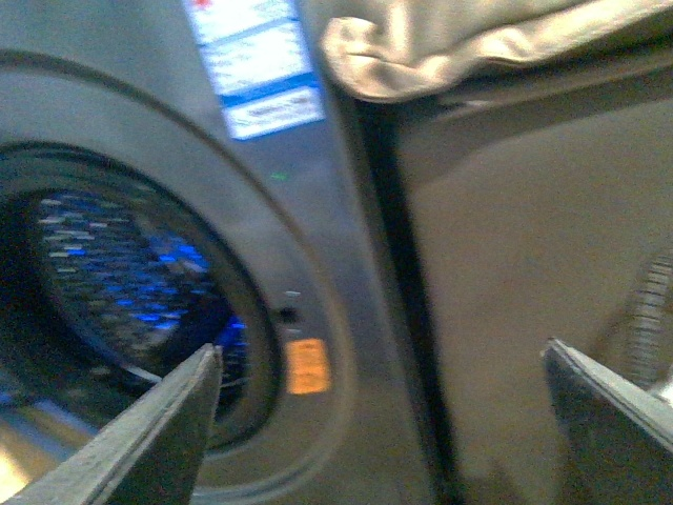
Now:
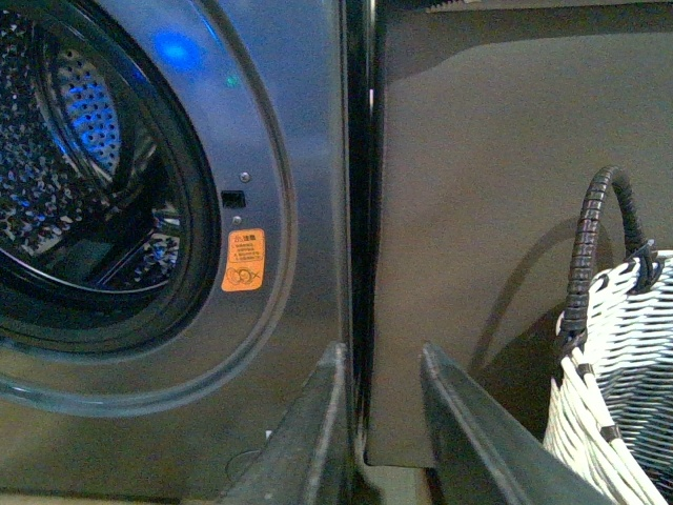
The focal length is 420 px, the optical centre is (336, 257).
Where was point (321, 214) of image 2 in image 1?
[368, 319]
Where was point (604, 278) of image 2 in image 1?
out of view
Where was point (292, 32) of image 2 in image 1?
[306, 170]
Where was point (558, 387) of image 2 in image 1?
out of view
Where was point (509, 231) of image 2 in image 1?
[575, 309]
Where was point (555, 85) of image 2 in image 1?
[590, 159]
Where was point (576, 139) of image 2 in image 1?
[630, 207]
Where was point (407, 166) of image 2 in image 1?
[447, 260]
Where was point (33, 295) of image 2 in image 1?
hidden
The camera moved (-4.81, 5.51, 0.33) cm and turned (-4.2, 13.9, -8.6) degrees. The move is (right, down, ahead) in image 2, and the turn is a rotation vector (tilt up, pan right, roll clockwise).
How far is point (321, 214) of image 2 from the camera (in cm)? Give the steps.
Same point in image 1: (368, 319)
Lens distortion: small
Corrected for the turn = (368, 319) rotated by (4.2, -13.9, 8.6) degrees = (258, 285)
Parallax in y = 285 - 214 = 71 px
Pixels from centre = 285 - 257 = 28 px
Depth = (focal length * move down - pixels from centre * move ahead) / parallax = (420 * 5.51 - 28 * 0.33) / 71 = (2314.2 - 9.24) / 71 = 2304.96 / 71 = 32.5 cm
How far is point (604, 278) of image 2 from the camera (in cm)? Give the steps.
Same point in image 1: out of view, so can't triangulate
Estimated depth ≈ 27.7 cm
